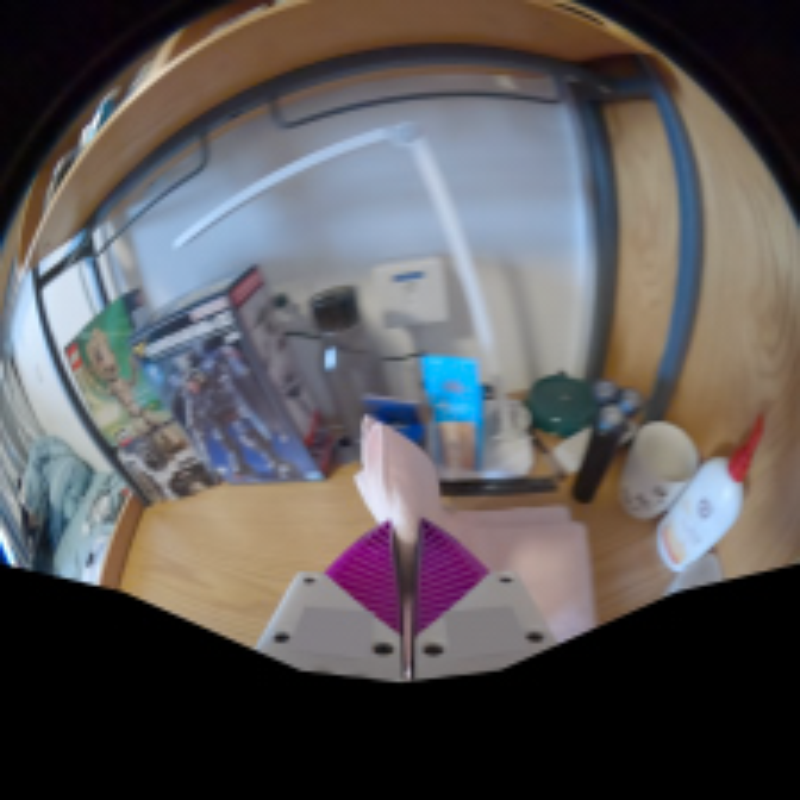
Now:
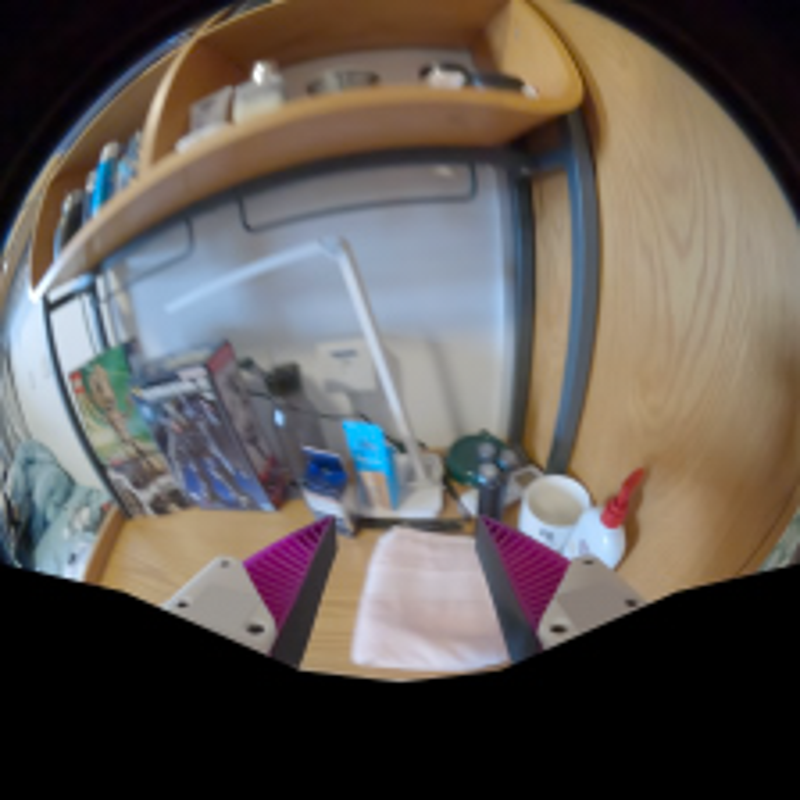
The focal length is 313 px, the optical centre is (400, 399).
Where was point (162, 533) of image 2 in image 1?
[187, 519]
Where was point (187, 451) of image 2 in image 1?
[208, 416]
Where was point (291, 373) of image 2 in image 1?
[345, 297]
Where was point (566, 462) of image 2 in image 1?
[665, 407]
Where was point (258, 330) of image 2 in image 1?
[293, 259]
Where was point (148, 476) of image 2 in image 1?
[164, 453]
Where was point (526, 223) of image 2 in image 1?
[604, 143]
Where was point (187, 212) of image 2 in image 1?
[202, 123]
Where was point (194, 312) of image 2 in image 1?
[210, 249]
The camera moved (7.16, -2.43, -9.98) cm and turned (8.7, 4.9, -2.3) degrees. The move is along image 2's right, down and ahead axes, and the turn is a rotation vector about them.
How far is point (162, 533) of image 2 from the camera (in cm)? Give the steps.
Match in image 1: (187, 519)
Lens distortion: too large to triangulate
Depth ~ 44.8 cm
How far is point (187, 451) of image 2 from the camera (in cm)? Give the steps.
Match in image 1: (208, 416)
Lens distortion: too large to triangulate
Depth ~ 42.9 cm
